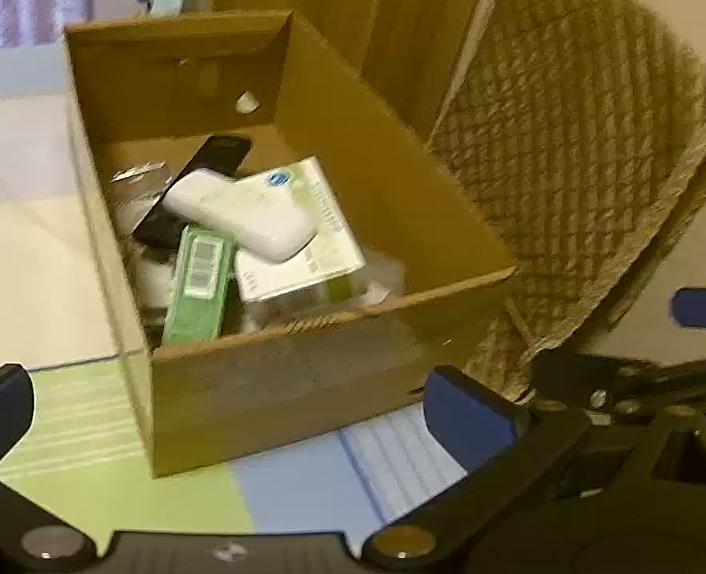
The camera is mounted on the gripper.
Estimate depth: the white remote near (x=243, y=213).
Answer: 0.363 meters.
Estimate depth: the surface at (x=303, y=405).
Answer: 0.330 meters.
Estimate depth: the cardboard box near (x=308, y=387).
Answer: 0.314 meters.
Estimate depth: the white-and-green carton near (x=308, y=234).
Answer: 0.355 meters.
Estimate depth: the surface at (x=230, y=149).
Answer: 0.471 meters.
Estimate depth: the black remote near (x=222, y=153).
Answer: 0.464 meters.
